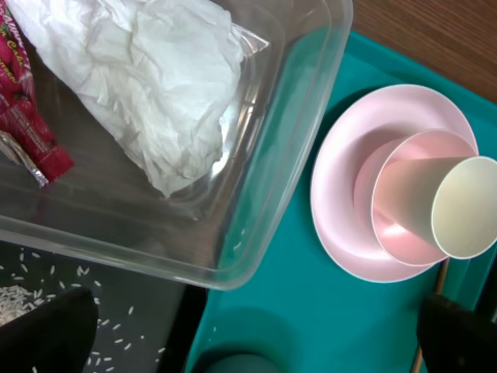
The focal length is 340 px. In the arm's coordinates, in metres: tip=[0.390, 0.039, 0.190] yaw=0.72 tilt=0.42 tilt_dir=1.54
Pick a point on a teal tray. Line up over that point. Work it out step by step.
Teal tray: at (325, 321)
Spot straight below the gripper: (190, 194)
Offset right in the picture ≈ 0.132 m
Offset up in the picture ≈ -0.138 m
Picture right, in the arm's axes = (cos(yaw), sin(yaw)) = (cos(0.72), sin(0.72)) = (0.752, 0.659)
Picture up, in the arm's axes = (-sin(yaw), cos(yaw)) = (-0.659, 0.752)
Move = offset right · picture right + offset up · picture up = 0.132 · (0.752, 0.659) + (-0.138) · (-0.659, 0.752) = (0.190, -0.017) m
New position = tip + move = (0.390, 0.039) + (0.190, -0.017) = (0.580, 0.022) m
Length of the move = √(0.190² + (-0.017)²) = 0.191 m
Lined up already (within 0.02 m)? 0.191 ≥ 0.02, so no
